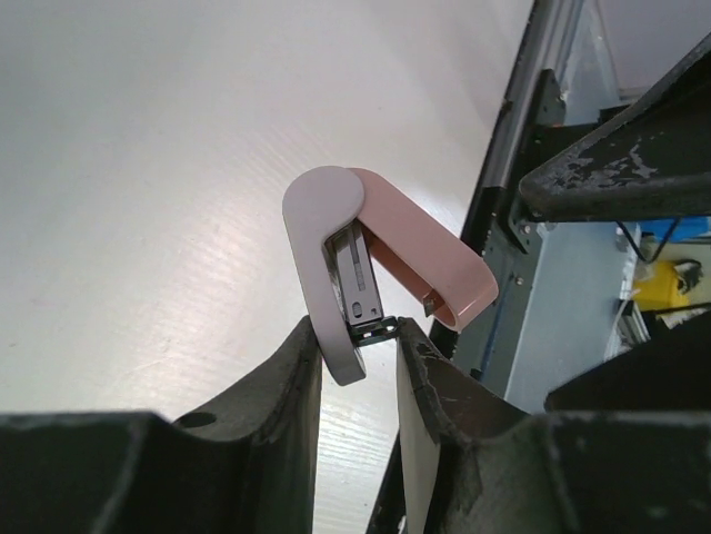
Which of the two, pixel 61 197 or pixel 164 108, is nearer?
pixel 61 197

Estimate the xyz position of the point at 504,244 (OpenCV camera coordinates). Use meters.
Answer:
(0.145, -0.022, 0.462)

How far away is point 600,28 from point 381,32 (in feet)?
1.67

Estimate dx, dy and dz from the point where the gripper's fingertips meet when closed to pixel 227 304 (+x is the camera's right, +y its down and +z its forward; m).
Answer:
(-0.065, 0.000, 0.091)

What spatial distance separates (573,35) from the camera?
581mm

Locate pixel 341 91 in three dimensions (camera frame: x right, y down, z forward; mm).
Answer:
(-8, -106, 292)

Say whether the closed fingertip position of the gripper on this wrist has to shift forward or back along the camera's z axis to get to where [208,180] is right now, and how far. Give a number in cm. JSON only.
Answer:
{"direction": "forward", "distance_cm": 7.9}

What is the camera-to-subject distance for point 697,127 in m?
0.09

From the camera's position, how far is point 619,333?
0.84 meters

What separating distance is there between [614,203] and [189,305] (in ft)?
0.62

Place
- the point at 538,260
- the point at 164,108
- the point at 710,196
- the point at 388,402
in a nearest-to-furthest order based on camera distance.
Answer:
the point at 710,196 < the point at 164,108 < the point at 388,402 < the point at 538,260

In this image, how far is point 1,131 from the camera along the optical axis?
0.17 meters

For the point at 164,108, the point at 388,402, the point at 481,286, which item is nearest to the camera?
the point at 481,286

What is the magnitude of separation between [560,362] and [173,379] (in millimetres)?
529

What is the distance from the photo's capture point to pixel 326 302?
131 millimetres

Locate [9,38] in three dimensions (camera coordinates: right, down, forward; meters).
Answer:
(-0.120, -0.079, 0.168)

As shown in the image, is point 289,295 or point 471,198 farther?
point 471,198

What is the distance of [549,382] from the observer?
587 mm

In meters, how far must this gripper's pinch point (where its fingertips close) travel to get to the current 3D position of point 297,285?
0.13

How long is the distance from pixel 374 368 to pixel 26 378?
0.680 ft

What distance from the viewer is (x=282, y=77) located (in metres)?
0.26

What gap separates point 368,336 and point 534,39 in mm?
493

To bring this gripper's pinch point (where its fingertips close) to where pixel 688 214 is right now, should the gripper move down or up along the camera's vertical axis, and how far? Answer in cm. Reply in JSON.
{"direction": "up", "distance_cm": 2.8}

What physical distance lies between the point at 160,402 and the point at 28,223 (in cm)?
9.3

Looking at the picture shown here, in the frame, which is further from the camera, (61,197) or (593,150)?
(61,197)

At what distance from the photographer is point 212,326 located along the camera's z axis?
23.5cm

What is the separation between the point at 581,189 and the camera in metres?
0.09
